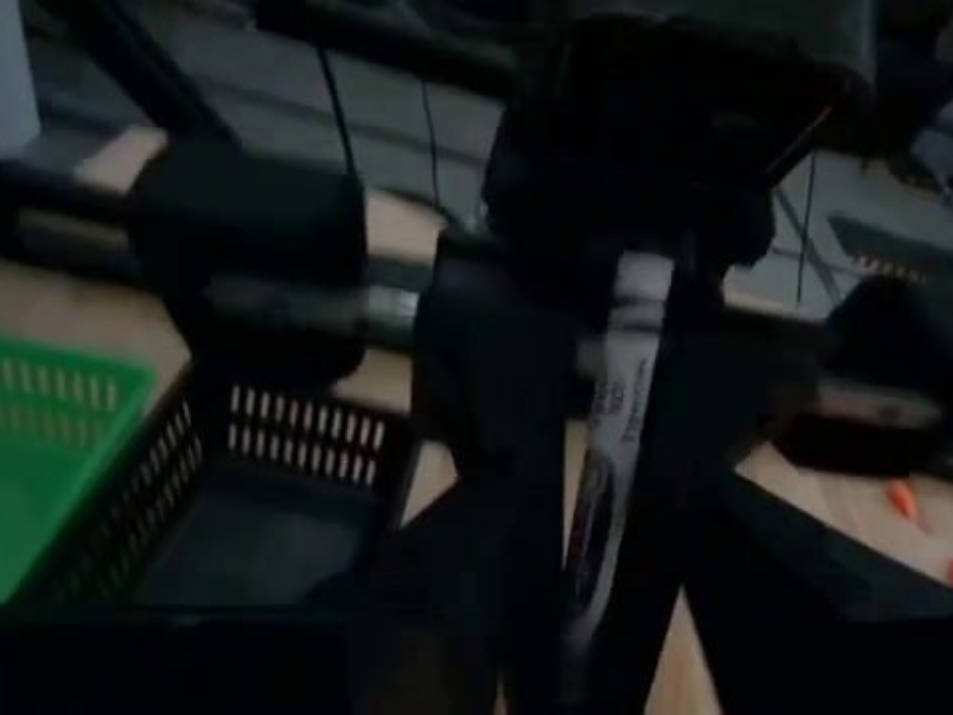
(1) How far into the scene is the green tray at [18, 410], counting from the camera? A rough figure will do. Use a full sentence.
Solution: Relative to the camera, the green tray sits at a depth of 29 cm.
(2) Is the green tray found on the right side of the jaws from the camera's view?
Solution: No
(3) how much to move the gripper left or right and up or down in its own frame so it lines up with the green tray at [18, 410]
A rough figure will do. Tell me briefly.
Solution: You'd move 24 cm left and 7 cm down.
